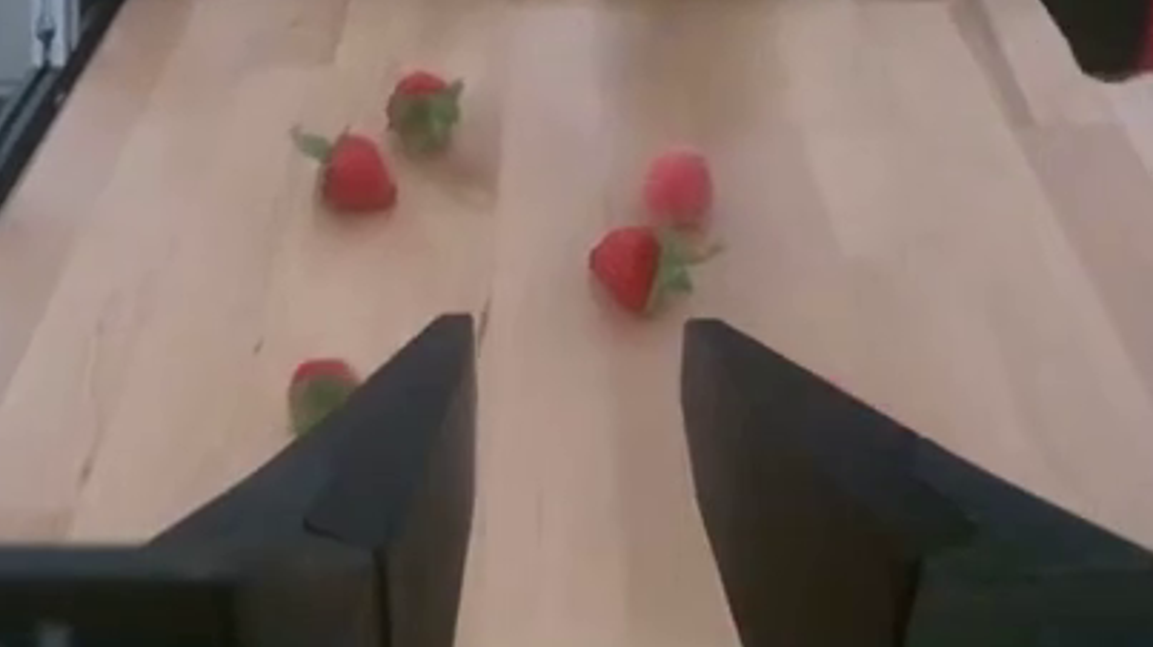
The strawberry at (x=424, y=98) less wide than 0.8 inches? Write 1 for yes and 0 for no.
0

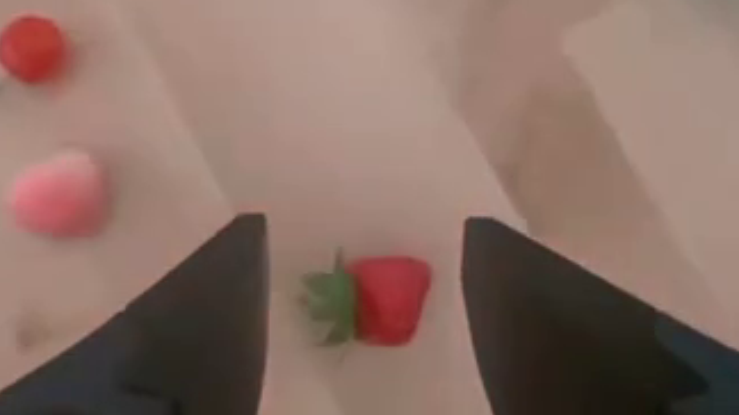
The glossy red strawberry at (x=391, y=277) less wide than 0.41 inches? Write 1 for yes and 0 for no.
0

